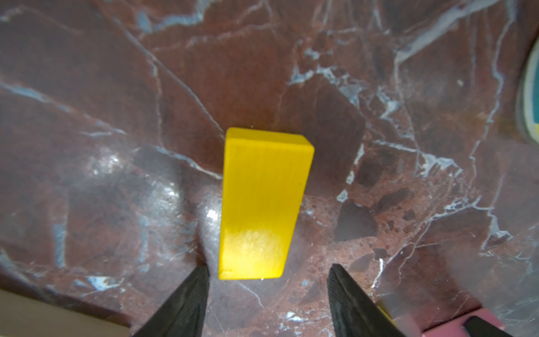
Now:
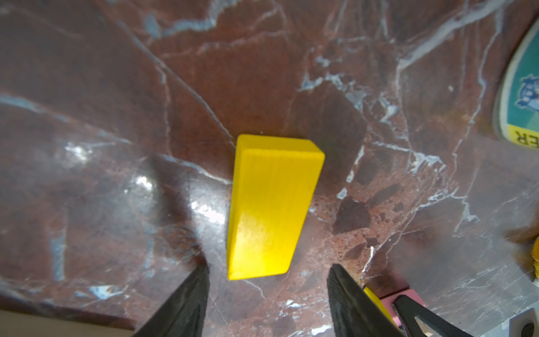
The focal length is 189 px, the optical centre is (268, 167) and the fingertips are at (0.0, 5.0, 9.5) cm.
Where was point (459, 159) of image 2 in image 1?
[478, 163]
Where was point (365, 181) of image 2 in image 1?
[367, 183]
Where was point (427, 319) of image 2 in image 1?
out of view
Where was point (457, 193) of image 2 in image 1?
[480, 203]
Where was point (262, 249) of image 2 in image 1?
[252, 247]
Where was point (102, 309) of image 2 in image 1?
[99, 300]
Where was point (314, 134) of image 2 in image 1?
[308, 130]
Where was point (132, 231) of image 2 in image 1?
[127, 222]
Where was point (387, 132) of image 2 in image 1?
[389, 129]
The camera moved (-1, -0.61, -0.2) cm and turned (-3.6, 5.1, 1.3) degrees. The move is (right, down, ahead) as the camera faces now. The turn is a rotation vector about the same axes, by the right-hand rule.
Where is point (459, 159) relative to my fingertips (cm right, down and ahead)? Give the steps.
Match in image 1: (478, 163)
Lens distortion: small
With the camera's turn undone = (478, 163) rotated by (3.6, -5.1, -1.3) degrees = (444, 148)
Shift in x = 444 - 459 = -15 px
Pixels from centre = 444 - 268 = 176 px
Depth = (focal length · move right - pixels from centre · move ahead) / shift = (189 · (-1) - 176 · (-0.2)) / (-15) = (-189 - (-35.2)) / (-15) = -153.8 / (-15) = 10.3 cm
Right of the camera = (x - centre x) · depth / focal length = (459 - 268) · 10.3 / 189 = 10.4 cm
Down from the camera = (y - centre y) · depth / focal length = (159 - 167) · 10.3 / 189 = -0.4 cm
Offset = (right, down, depth) - fingertips = (10.4, -0.4, 10.3) - (0.0, 5.0, 9.5) = (10.4, -5.4, 0.8) cm
If I closed now, would that point be between the fingertips? no
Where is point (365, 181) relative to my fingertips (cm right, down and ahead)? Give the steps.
Match in image 1: (367, 183)
Lens distortion: small
With the camera's turn undone = (367, 183) rotated by (3.6, -5.1, -1.3) degrees = (346, 169)
Shift in x = 346 - 365 = -19 px
Pixels from centre = 346 - 268 = 78 px
Depth = (focal length · move right - pixels from centre · move ahead) / shift = (189 · (-1) - 78 · (-0.2)) / (-19) = (-189 - (-15.6)) / (-19) = -173.4 / (-19) = 9.1 cm
Right of the camera = (x - centre x) · depth / focal length = (365 - 268) · 9.1 / 189 = 4.7 cm
Down from the camera = (y - centre y) · depth / focal length = (181 - 167) · 9.1 / 189 = 0.7 cm
Offset = (right, down, depth) - fingertips = (4.7, 0.7, 9.1) - (0.0, 5.0, 9.5) = (4.7, -4.3, -0.4) cm
If I closed now, would that point be between the fingertips? no
